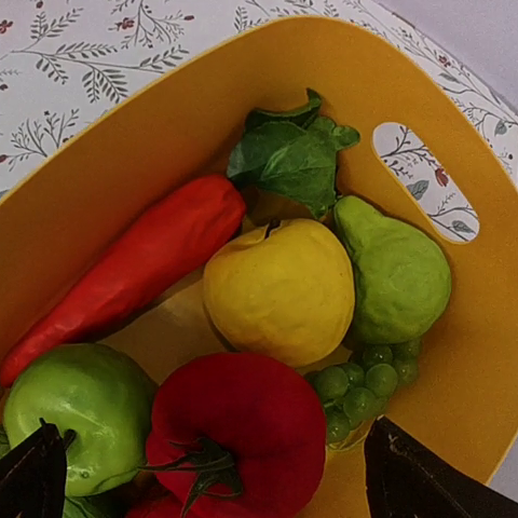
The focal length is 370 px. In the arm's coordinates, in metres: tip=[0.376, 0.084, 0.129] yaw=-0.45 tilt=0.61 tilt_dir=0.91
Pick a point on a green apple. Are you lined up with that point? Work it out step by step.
Green apple: at (86, 389)
Where the gripper would land if lowered vertically: (203, 418)
Gap right in the image ≈ -0.046 m
Gap up in the image ≈ 0.007 m
Image right, in the arm's axes = (cos(yaw), sin(yaw)) = (cos(-0.45), sin(-0.45)) = (0.900, -0.435)
Image up, in the arm's axes = (-sin(yaw), cos(yaw)) = (0.435, 0.900)
Move = gap right · image right + gap up · image up = -0.046 · (0.900, -0.435) + 0.007 · (0.435, 0.900) = (-0.038, 0.026) m
New position = tip + move = (0.376, 0.084) + (-0.038, 0.026) = (0.338, 0.110) m
Length of the move = √((-0.038)² + 0.026²) = 0.046 m
Lined up (within 0.02 m)? 0.046 ≥ 0.02, so no
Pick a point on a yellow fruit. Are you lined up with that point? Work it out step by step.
Yellow fruit: at (278, 290)
Where the gripper would land if lowered vertically: (203, 418)
Gap right in the image ≈ 0.036 m
Gap up in the image ≈ 0.046 m
Image right, in the arm's axes = (cos(yaw), sin(yaw)) = (cos(-0.45), sin(-0.45)) = (0.900, -0.435)
Image up, in the arm's axes = (-sin(yaw), cos(yaw)) = (0.435, 0.900)
Move = gap right · image right + gap up · image up = 0.036 · (0.900, -0.435) + 0.046 · (0.435, 0.900) = (0.052, 0.026) m
New position = tip + move = (0.376, 0.084) + (0.052, 0.026) = (0.428, 0.110) m
Length of the move = √(0.052² + 0.026²) = 0.058 m
Lined up (within 0.02 m)? 0.058 ≥ 0.02, so no
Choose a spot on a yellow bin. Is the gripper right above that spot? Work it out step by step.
Yellow bin: at (485, 362)
Where the gripper would land if lowered vertically: (203, 418)
Gap right in the image ≈ 0.155 m
Gap up in the image ≈ 0.001 m
Image right, in the arm's axes = (cos(yaw), sin(yaw)) = (cos(-0.45), sin(-0.45)) = (0.900, -0.435)
Image up, in the arm's axes = (-sin(yaw), cos(yaw)) = (0.435, 0.900)
Move = gap right · image right + gap up · image up = 0.155 · (0.900, -0.435) + 0.001 · (0.435, 0.900) = (0.140, -0.067) m
New position = tip + move = (0.376, 0.084) + (0.140, -0.067) = (0.516, 0.017) m
Length of the move = √(0.140² + (-0.067)²) = 0.155 m
Lined up (within 0.02 m)? 0.155 ≥ 0.02, so no
